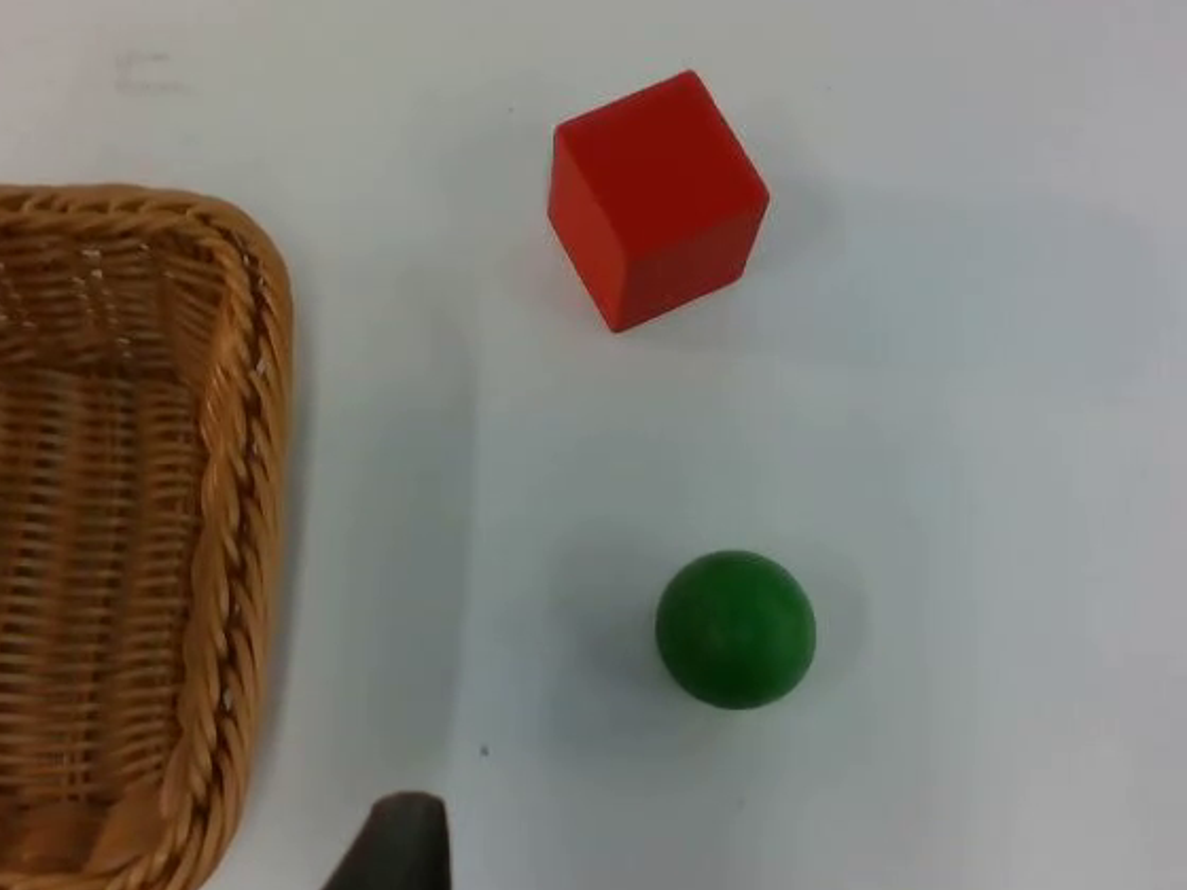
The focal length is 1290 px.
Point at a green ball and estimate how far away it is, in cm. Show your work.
Location: (736, 619)
Endpoints: (656, 630), (815, 630)
Size in the image = 815 - 656 = 159 px
Real size ≈ 4.3 cm
Distance from the camera = focal length * real size / size in the image = 1290 * 4.3 / 159 = 34.9 cm
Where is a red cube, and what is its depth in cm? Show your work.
Location: (658, 210)
Endpoints: (613, 103), (699, 294)
Size in the image = sqrt((699 - 613)^2 + (294 - 103)^2) = 209 px
Real size ≈ 6.4 cm
Distance from the camera = focal length * real size / size in the image = 1290 * 6.4 / 209 = 39.5 cm
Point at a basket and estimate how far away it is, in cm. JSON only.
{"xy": [64, 359], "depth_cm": 39.3}
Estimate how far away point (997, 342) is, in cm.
41.7
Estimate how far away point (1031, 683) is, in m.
0.379
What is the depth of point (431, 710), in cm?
37.3
